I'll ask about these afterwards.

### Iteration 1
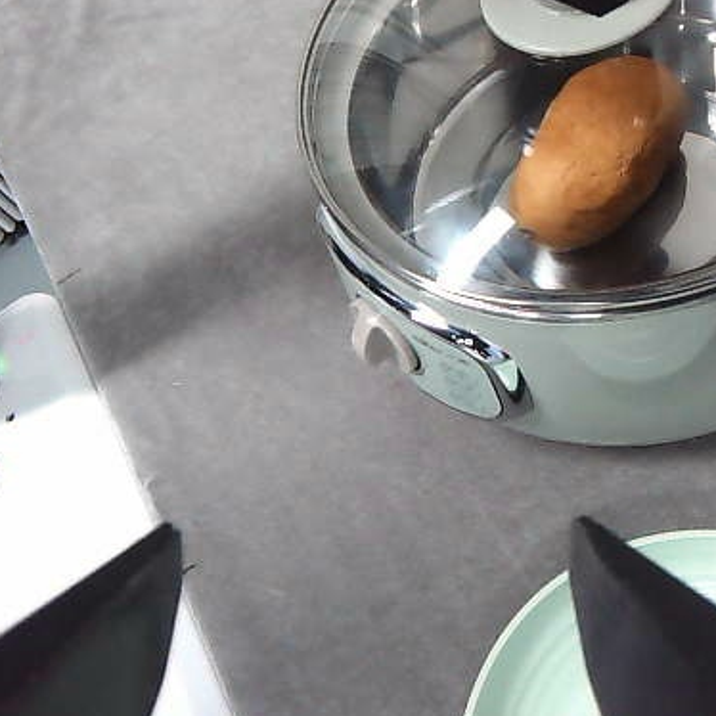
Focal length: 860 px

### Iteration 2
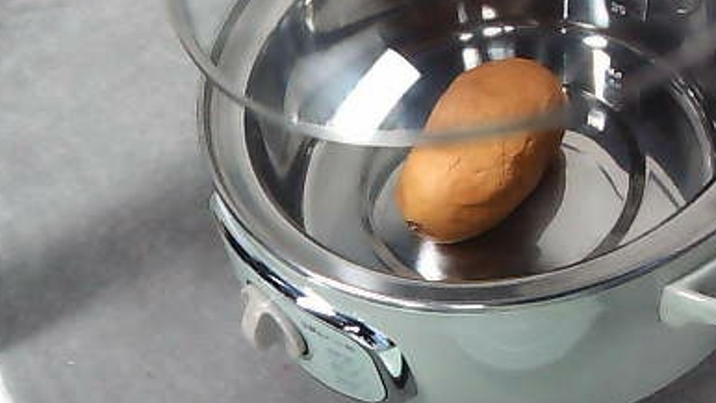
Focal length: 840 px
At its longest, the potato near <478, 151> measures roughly nine centimetres.
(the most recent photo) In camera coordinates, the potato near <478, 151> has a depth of thirty-six centimetres.
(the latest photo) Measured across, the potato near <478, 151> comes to six centimetres.
